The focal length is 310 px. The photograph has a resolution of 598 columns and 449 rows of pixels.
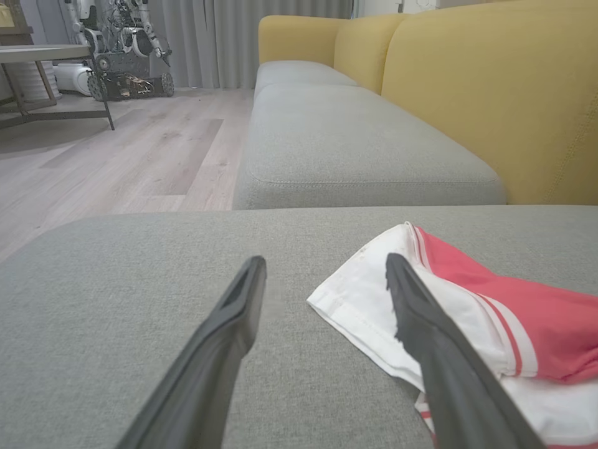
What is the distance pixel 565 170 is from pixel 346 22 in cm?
225.8

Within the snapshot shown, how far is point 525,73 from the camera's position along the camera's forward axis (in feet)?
1.985

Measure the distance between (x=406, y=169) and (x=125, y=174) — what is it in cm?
126.4

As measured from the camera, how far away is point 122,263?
0.298 m

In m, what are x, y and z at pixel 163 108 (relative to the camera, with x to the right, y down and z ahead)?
(-1.080, -0.930, 2.547)

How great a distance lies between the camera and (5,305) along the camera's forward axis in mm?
259

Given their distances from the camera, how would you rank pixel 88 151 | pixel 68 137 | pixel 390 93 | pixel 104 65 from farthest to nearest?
pixel 104 65 → pixel 68 137 → pixel 88 151 → pixel 390 93

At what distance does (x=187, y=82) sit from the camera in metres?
3.388

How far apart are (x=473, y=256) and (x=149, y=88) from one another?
3.235 m

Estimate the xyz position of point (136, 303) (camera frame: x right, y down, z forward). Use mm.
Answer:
(-130, 63, 249)

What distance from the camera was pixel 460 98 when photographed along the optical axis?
2.714 ft

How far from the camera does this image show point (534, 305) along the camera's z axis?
181 mm

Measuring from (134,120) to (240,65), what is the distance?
1593mm

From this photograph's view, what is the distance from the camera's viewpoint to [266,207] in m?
0.562

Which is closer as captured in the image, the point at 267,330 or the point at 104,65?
the point at 267,330

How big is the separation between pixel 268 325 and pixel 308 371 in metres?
0.047

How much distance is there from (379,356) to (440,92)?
976 mm

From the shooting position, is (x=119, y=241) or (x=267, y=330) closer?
(x=267, y=330)

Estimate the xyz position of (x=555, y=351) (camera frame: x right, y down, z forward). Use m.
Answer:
(0.147, 0.073, 0.156)

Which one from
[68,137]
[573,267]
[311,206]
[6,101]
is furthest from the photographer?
[6,101]

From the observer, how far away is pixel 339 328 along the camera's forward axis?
21.7 centimetres

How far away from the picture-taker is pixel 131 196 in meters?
1.218

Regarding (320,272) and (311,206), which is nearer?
(320,272)
